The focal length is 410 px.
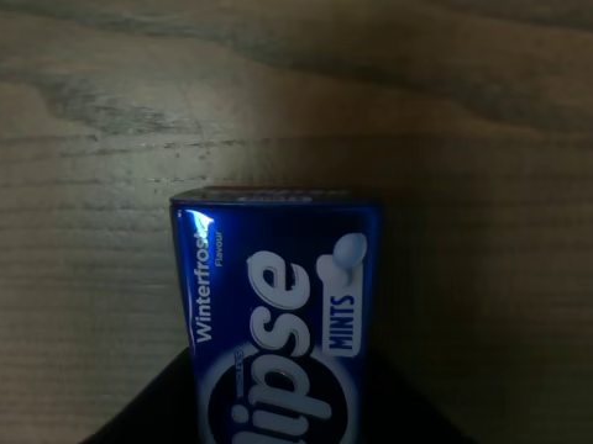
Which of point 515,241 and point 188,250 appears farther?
point 515,241

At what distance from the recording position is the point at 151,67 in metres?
0.088

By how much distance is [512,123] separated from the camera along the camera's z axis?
0.090m

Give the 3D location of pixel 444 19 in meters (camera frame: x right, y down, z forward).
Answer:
(0.031, -0.043, 0.086)

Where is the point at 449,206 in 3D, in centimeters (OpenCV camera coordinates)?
(3.5, -0.4, 9.3)

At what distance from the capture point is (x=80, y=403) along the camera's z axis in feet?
0.336

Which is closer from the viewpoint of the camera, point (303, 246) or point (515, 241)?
point (303, 246)

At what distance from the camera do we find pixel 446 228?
94mm

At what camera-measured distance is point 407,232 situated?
9.4 centimetres

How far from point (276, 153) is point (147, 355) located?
59 mm

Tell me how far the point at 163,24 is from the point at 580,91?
0.299ft

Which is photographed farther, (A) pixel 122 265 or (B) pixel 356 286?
(A) pixel 122 265

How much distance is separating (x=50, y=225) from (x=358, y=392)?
7.9 cm

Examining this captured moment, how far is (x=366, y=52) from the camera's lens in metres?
0.087

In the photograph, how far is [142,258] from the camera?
3.75 inches

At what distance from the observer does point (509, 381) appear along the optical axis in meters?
0.100

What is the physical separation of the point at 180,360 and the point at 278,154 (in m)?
0.048
